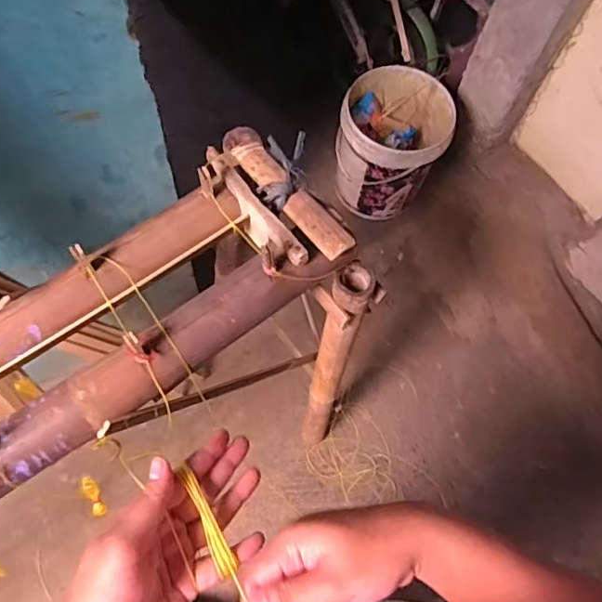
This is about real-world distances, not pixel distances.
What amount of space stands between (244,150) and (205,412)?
0.945 metres

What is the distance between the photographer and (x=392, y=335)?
1.631 metres

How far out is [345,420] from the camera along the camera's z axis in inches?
59.42

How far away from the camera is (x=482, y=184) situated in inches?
67.53

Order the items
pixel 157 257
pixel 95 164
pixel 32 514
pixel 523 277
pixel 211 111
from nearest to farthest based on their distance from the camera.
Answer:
pixel 157 257
pixel 95 164
pixel 32 514
pixel 523 277
pixel 211 111

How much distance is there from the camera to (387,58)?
1638mm

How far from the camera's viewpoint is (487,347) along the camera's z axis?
5.388 feet

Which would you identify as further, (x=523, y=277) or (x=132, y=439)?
(x=523, y=277)

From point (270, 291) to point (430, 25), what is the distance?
1.306m

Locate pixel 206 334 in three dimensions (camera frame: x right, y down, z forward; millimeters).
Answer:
(-112, 40, 635)

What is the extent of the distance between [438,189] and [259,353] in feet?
2.521

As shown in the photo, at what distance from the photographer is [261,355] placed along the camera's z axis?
1561mm

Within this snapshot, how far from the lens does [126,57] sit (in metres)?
0.750

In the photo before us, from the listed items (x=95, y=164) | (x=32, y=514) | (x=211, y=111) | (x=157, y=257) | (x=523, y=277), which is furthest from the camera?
(x=211, y=111)

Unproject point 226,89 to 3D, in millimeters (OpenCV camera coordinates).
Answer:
(-267, -750, 1916)

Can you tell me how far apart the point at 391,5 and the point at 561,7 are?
46.6 centimetres

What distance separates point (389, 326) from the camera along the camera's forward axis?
5.382 feet

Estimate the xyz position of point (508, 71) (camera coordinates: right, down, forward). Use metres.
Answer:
(0.557, -0.619, 1.474)

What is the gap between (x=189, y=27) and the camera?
6.319ft

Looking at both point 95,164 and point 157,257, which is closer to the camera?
point 157,257

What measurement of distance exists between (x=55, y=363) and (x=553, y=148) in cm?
159.0

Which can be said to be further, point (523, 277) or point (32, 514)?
point (523, 277)

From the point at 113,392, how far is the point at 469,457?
119.2cm
